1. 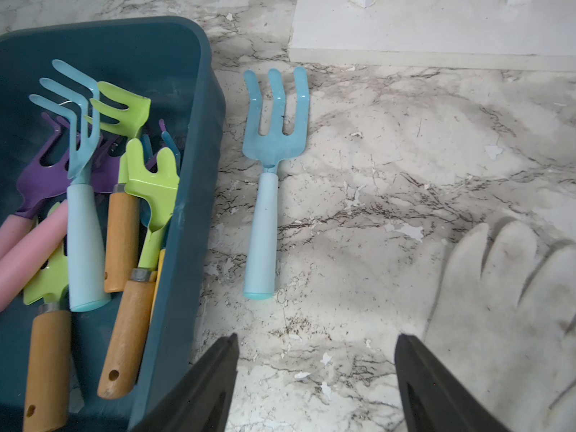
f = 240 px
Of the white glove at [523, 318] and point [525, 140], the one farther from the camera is point [525, 140].
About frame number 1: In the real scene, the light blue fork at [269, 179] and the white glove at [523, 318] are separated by 8.7in, point to point.
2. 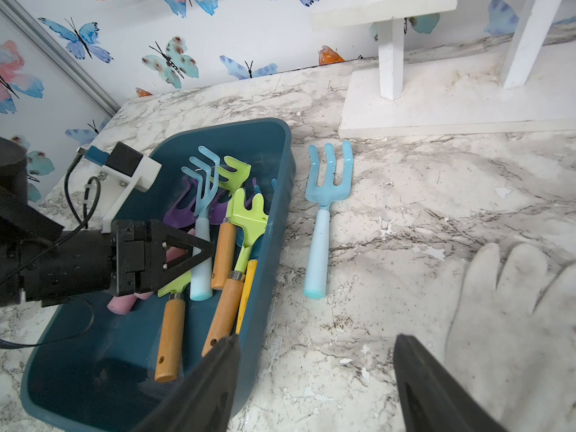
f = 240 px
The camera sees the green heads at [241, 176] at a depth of 14.2in.
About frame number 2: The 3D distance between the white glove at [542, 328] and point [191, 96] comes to 28.9in.
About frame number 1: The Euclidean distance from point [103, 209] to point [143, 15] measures 10.5in.
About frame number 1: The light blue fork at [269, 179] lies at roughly 8.6in from the camera.
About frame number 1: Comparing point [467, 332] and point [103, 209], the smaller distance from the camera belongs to point [467, 332].
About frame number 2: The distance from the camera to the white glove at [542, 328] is 7.2in.
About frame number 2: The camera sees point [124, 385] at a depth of 11.4in.
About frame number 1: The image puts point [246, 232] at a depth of 9.1in.
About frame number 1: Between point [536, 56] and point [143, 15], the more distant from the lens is point [143, 15].
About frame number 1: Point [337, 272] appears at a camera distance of 8.0in.
